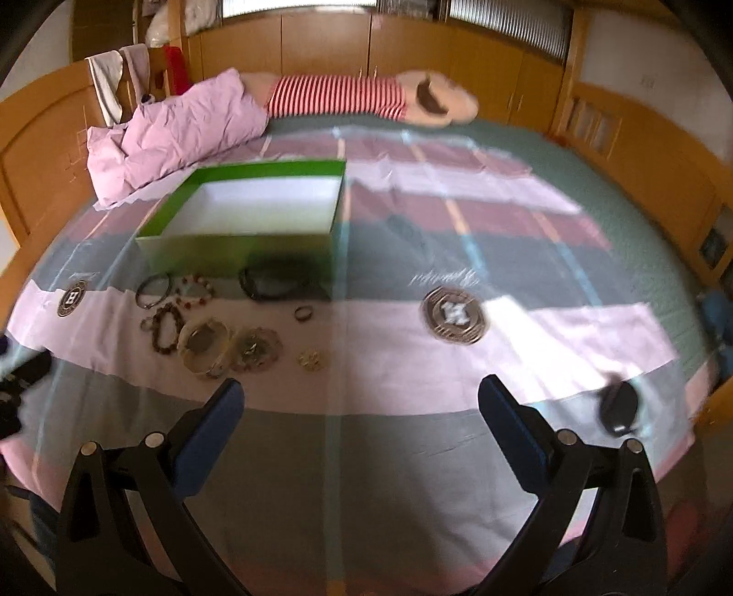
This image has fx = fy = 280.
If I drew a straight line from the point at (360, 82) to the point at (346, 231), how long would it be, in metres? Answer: 0.865 metres
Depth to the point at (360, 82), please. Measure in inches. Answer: 33.9 inches
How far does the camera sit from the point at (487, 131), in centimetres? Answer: 93.9 centimetres
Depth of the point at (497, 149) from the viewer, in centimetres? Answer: 72.0 centimetres
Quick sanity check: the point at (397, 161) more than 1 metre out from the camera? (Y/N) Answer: N
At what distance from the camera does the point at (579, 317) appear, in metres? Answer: 0.317 metres
